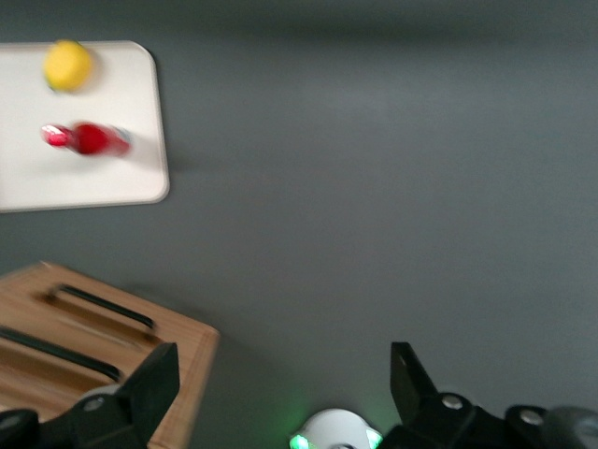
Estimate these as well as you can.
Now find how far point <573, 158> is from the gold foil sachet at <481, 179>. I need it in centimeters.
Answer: I can't find the gold foil sachet in this picture.
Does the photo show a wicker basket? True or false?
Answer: false
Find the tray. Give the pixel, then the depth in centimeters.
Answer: <111, 182>, 62 centimeters
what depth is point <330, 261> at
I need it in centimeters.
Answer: 69 centimeters
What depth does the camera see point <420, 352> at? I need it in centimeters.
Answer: 75 centimeters
